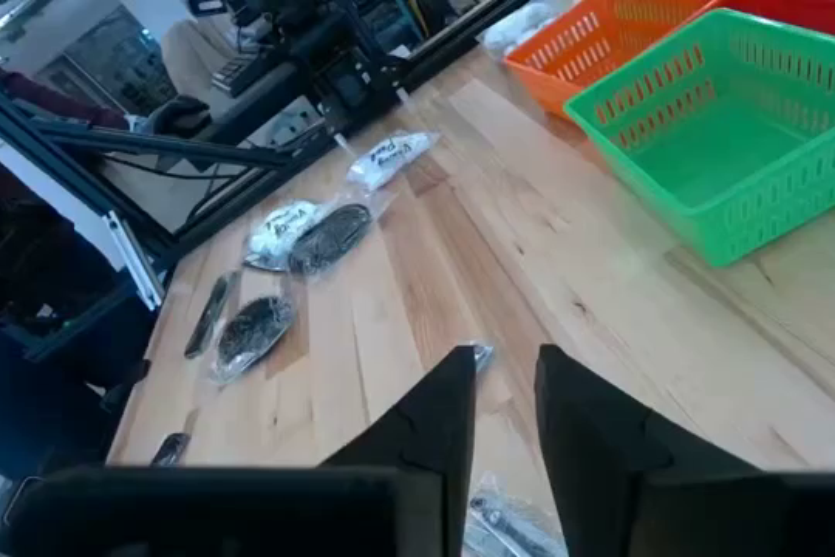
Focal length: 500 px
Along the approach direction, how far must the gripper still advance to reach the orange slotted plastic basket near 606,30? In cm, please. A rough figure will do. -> 41 cm forward.
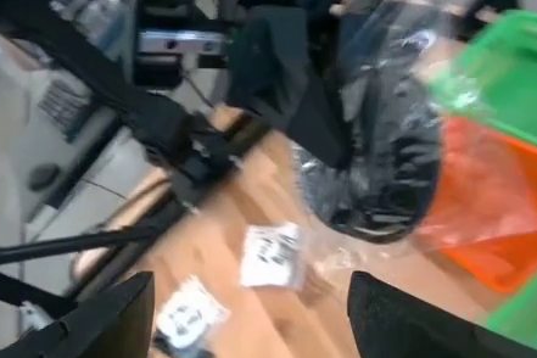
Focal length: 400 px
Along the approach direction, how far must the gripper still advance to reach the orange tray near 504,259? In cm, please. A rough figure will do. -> 22 cm forward.
